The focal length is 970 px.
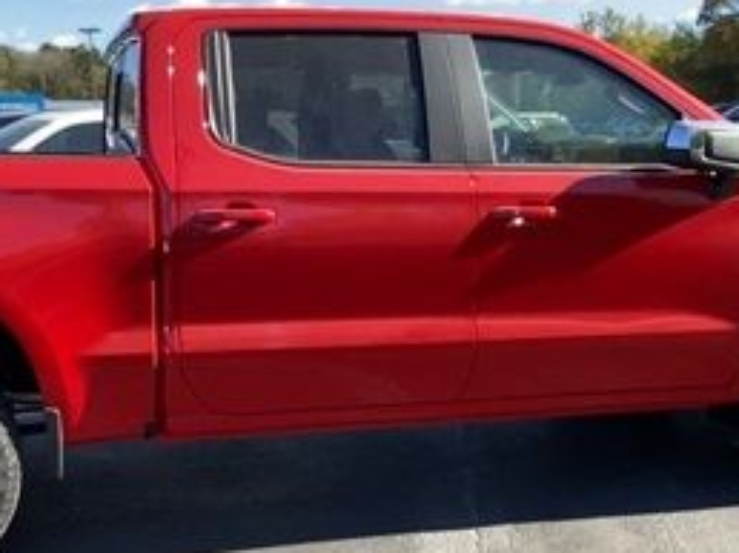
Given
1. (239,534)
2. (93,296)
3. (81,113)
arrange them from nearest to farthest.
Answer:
(93,296) → (239,534) → (81,113)

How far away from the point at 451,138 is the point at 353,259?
0.60 m

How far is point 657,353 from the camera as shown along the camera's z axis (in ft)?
13.0

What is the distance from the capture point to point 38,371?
3.17m

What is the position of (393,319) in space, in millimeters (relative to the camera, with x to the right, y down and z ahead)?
(75, 155, 3537)

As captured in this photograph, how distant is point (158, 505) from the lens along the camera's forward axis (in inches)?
158

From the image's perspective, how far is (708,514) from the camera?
4.08 metres

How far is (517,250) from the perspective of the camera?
367cm

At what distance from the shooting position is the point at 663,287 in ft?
12.8

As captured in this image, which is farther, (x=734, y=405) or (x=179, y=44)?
(x=734, y=405)

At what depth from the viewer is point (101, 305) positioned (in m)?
3.20

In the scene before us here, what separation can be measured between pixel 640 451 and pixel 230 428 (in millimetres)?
2229

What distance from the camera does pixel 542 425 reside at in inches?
207

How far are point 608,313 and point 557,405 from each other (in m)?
0.40

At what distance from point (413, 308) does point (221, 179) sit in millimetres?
835

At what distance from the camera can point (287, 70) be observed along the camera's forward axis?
3546 millimetres

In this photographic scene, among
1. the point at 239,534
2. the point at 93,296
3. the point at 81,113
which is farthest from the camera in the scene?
the point at 81,113

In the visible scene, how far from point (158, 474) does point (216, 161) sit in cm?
172

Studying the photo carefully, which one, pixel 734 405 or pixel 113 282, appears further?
pixel 734 405

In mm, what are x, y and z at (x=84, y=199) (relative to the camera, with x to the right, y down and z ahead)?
(-949, -259, 3143)

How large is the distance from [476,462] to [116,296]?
210 cm

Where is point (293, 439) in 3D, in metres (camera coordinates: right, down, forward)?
(-0.39, 0.81, 4.82)

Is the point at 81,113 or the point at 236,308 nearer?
the point at 236,308
